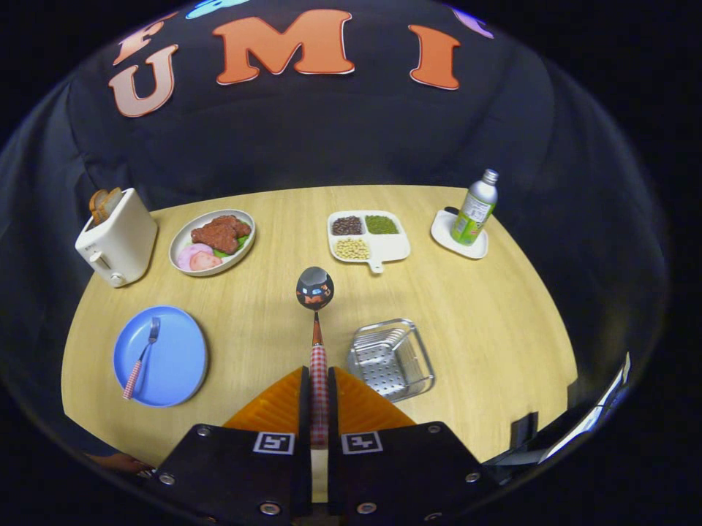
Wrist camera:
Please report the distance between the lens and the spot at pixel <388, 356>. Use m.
From the viewpoint of this photo, the spot at pixel <388, 356> is 0.310 meters away.
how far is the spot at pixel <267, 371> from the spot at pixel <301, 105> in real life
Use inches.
In the real scene, the spot at pixel <301, 105> and the spot at pixel <267, 371> are separated by 27.1 inches, point to point.
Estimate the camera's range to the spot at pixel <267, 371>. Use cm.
From where the picture was taken, the spot at pixel <267, 371> is about 29.4 centimeters away.
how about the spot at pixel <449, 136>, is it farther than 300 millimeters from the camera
Yes.
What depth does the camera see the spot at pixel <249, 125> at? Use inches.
Measured from the camera, the spot at pixel <249, 125> is 20.3 inches away.
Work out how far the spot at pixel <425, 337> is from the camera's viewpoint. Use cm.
The distance from the camera to the spot at pixel <425, 337> is 33.9 centimeters.
